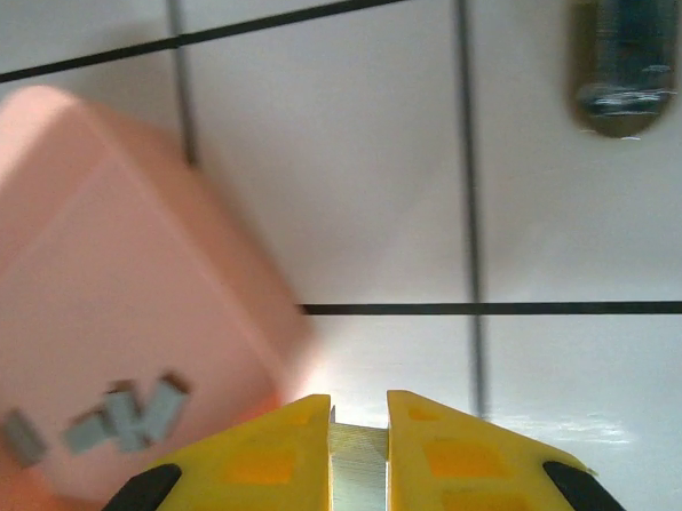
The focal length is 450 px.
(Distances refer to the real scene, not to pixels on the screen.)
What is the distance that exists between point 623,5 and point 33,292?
237 mm

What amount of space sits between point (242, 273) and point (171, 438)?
94mm

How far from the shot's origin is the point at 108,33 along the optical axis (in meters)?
0.172

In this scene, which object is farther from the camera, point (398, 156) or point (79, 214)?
point (79, 214)

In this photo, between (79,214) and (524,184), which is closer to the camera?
(524,184)

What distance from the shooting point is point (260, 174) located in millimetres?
161

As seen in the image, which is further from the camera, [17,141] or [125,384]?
[125,384]

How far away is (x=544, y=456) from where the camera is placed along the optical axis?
0.063 meters

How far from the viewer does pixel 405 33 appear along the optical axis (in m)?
0.140

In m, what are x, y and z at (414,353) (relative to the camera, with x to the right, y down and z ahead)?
(0.025, 0.034, 0.154)

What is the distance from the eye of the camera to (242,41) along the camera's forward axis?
0.156m

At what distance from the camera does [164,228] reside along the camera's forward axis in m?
0.174

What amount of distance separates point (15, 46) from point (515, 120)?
0.198 m

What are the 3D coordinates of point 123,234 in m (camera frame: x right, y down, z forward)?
(-0.087, -0.008, 0.180)

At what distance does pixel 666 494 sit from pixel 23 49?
283 mm

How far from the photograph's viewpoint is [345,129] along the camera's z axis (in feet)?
0.492

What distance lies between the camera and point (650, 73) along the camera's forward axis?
109mm

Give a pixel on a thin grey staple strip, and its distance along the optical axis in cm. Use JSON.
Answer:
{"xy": [358, 471], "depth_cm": 10.1}
